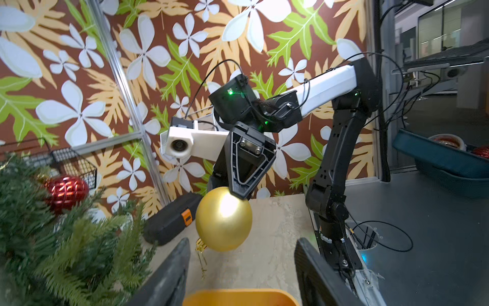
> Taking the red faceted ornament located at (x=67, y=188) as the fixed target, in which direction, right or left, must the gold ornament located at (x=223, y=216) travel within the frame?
left
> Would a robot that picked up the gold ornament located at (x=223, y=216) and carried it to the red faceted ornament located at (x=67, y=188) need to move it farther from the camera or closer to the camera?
farther
